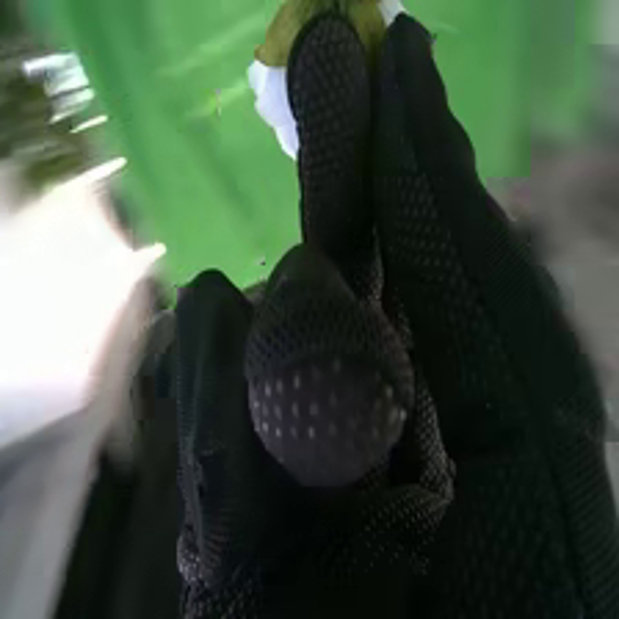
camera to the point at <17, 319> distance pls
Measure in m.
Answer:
2.30
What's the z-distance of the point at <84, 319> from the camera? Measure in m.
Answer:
2.69
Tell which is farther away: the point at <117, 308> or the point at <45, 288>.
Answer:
point at <117, 308>
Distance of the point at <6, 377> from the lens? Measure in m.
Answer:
2.38
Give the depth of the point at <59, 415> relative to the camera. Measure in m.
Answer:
2.66
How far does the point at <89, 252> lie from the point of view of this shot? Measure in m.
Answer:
2.73
